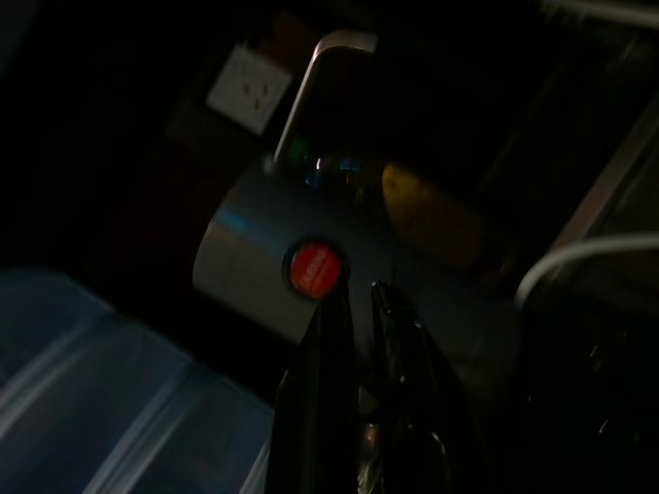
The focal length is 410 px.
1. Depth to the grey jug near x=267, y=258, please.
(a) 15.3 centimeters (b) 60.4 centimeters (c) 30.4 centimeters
(c)
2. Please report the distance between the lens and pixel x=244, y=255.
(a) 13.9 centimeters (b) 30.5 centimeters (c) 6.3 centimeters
(b)
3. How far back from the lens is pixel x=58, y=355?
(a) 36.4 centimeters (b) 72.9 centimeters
(a)
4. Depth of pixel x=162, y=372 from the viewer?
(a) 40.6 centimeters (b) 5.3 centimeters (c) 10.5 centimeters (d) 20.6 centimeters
(a)
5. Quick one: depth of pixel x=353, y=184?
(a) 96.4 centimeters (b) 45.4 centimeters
(b)
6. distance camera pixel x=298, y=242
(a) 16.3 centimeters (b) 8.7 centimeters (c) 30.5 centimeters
(c)
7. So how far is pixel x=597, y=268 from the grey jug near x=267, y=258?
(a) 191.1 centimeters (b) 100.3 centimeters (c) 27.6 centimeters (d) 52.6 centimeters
(c)
